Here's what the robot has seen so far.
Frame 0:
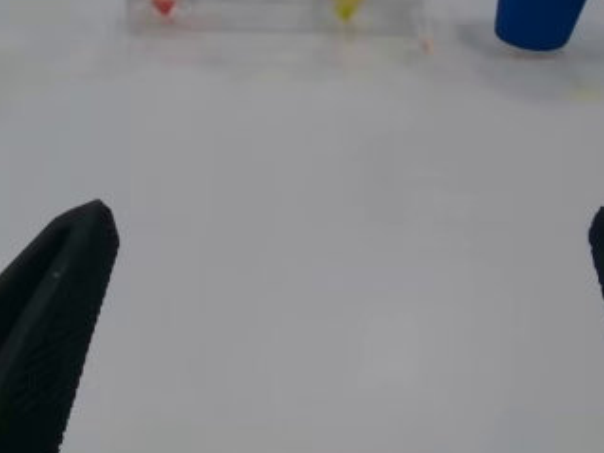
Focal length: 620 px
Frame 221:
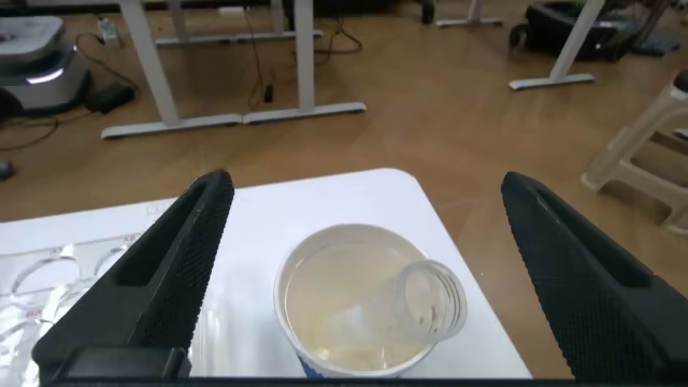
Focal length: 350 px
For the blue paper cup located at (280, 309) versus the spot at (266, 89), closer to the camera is the blue paper cup located at (280, 309).
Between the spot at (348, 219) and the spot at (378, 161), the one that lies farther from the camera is the spot at (378, 161).
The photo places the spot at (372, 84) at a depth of 193.2cm.
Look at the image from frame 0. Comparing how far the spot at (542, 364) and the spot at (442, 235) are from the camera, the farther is the spot at (442, 235).
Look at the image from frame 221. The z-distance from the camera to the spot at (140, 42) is 126.4cm.
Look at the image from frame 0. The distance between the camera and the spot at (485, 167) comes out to 38.8cm.
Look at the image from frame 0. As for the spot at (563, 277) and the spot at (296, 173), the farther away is the spot at (296, 173).
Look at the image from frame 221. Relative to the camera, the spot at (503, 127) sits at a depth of 169.6cm.
